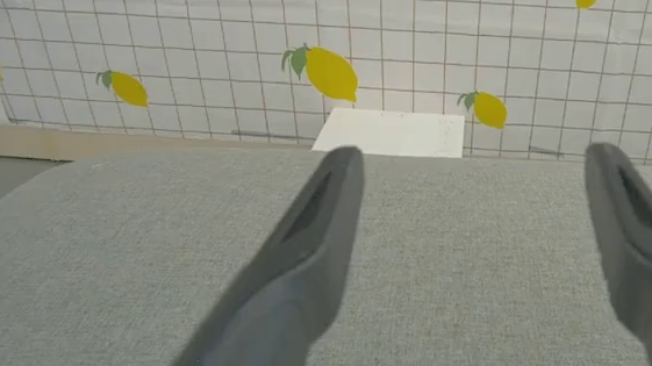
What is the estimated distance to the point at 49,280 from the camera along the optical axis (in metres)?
0.345

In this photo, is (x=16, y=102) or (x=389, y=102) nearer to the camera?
(x=389, y=102)

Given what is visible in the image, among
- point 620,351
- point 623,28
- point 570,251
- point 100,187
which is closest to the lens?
point 620,351

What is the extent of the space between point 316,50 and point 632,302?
0.876m

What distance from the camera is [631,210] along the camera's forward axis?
87 millimetres

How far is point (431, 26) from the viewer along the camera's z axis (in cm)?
85.4

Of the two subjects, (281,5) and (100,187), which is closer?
(100,187)

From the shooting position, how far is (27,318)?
0.319 meters

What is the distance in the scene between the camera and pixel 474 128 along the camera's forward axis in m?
0.936

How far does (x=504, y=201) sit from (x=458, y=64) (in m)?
0.567

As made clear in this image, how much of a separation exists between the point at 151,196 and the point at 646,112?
30.21 inches

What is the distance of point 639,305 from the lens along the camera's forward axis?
0.258 feet

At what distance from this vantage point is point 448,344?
264mm

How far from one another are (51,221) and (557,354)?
31.2 cm

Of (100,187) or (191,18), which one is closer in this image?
(100,187)

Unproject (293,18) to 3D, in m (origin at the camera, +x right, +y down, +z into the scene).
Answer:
(-0.052, -0.258, 0.902)

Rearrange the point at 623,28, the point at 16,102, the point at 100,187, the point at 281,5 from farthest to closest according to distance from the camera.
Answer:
the point at 16,102, the point at 281,5, the point at 623,28, the point at 100,187

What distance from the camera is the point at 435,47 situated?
872 millimetres

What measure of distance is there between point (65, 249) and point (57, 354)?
0.089m

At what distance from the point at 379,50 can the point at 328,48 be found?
82mm

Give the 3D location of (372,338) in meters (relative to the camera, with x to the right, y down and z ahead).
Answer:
(0.022, 0.071, 0.275)

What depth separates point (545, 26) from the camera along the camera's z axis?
809 mm

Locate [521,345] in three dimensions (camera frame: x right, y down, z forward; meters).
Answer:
(0.088, 0.075, 0.258)
